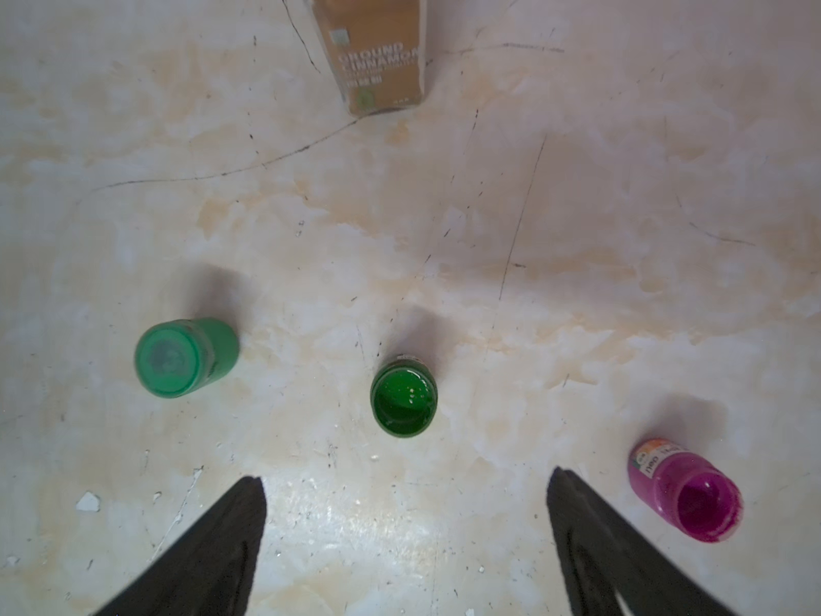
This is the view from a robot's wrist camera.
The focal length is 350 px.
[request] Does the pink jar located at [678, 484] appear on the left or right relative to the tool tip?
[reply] right
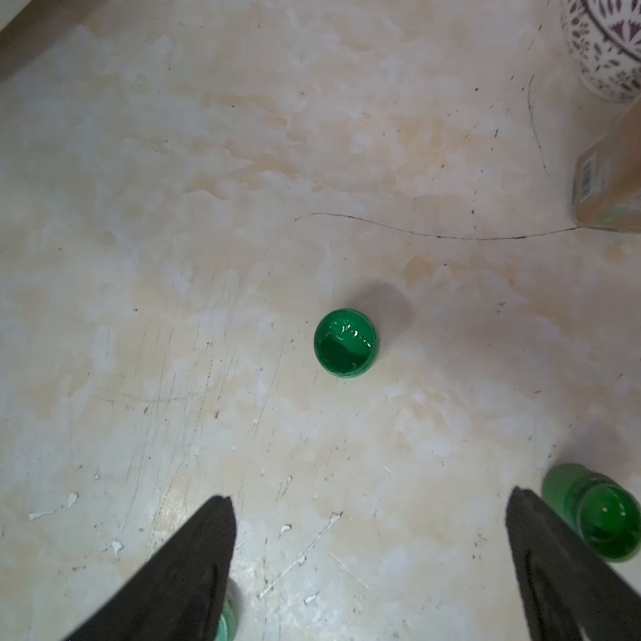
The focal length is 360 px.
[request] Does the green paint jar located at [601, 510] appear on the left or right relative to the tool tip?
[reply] right
